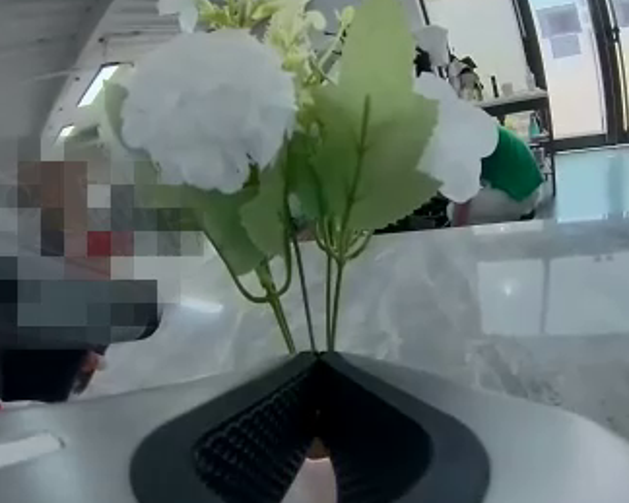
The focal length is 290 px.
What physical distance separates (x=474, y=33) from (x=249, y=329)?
3340mm

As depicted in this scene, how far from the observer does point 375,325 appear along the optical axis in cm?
35.1

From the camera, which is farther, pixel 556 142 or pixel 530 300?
pixel 556 142

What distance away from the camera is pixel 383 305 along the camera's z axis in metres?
0.38

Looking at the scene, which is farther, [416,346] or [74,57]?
[74,57]

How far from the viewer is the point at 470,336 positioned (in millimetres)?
283

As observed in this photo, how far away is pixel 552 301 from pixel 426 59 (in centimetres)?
275.0

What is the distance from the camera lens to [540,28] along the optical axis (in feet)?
6.19

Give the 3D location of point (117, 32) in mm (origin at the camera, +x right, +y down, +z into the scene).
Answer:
(-2110, -2224, 2252)

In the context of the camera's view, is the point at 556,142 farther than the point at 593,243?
Yes

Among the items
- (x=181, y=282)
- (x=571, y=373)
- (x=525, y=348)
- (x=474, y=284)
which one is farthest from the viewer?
(x=181, y=282)

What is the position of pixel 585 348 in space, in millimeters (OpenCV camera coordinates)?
(246, 97, 209)

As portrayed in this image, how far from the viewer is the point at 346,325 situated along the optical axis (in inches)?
14.62

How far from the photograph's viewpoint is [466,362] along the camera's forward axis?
0.26m

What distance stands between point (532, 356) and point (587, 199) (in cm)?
228.9

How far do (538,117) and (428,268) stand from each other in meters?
2.41

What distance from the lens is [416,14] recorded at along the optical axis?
7.176ft

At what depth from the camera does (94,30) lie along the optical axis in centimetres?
176.5

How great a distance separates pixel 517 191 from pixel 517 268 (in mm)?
1323

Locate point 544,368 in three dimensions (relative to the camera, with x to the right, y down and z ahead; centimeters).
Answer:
(20.2, 11.0, 21.6)

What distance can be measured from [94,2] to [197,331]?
2.96 metres

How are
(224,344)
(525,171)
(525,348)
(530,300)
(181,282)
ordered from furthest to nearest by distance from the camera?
1. (525,171)
2. (181,282)
3. (224,344)
4. (530,300)
5. (525,348)

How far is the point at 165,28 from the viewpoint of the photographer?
8.678 ft
